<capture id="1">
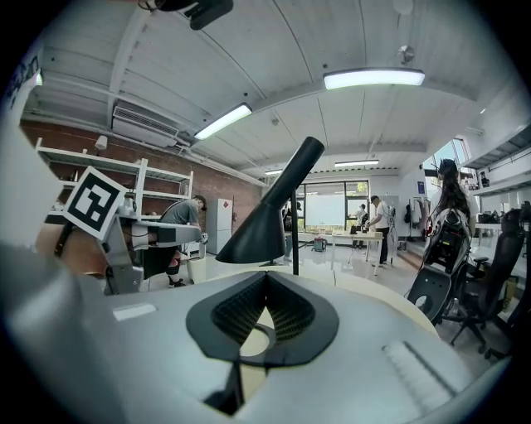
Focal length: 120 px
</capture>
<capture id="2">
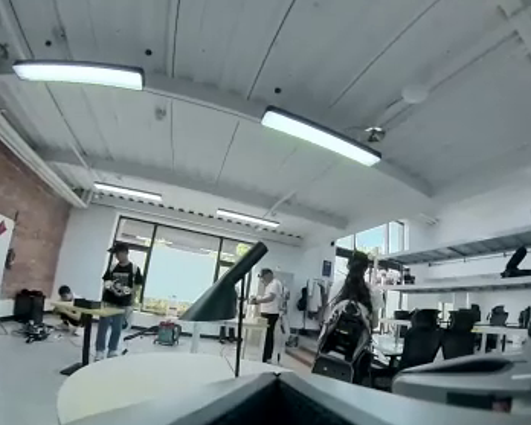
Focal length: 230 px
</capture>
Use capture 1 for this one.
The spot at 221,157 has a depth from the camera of 358 centimetres.
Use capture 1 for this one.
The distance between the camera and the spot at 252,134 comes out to 250 centimetres.
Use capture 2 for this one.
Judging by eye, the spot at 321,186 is 343 centimetres from the camera.
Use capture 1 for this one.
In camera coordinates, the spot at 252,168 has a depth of 402 centimetres.
